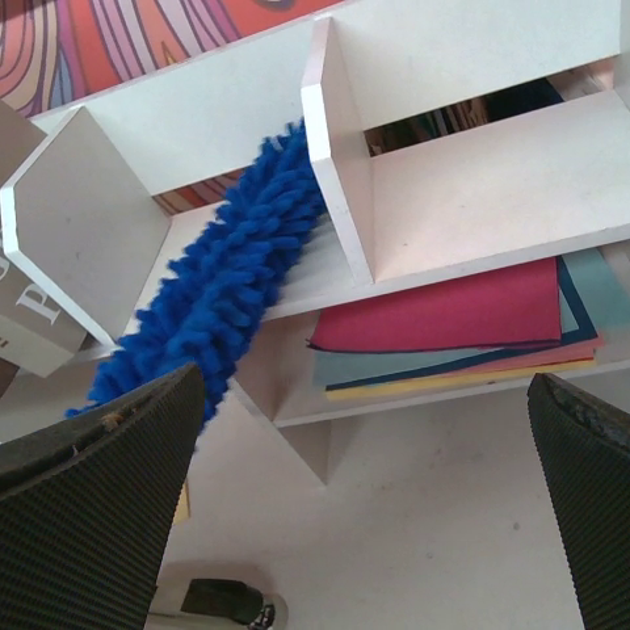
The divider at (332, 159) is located 14.4 cm from the end effector's fingertips.
